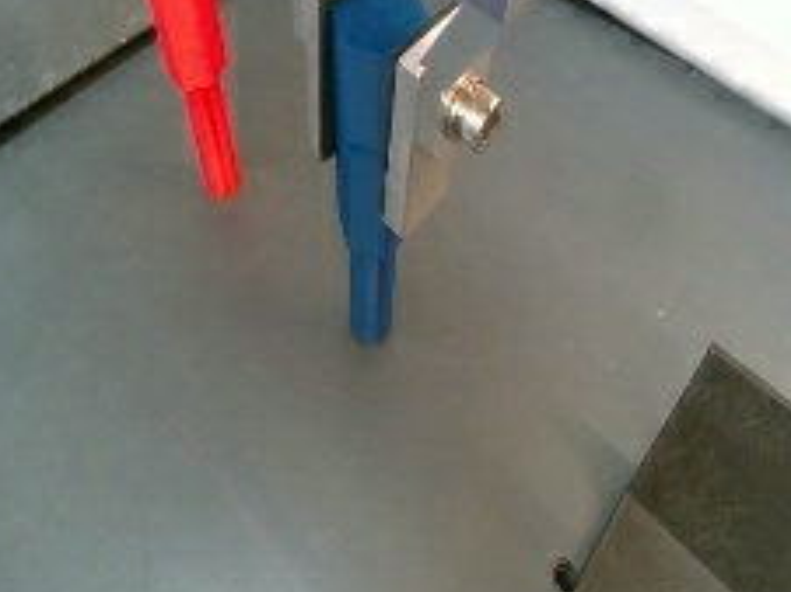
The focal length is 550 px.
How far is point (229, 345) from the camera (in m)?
0.203
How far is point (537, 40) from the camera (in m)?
0.283
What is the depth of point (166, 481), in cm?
17.9
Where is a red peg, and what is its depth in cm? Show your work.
Pixel: (183, 19)
Opposite edges: (160, 30), (218, 16)
Size in the image = √((218 − 160)² + (30 − 16)²) = 60 px
Actual size ≈ 2.0 cm
Depth = focal length × actual size / size in the image = 550 × 2.0 / 60 = 18.3 cm
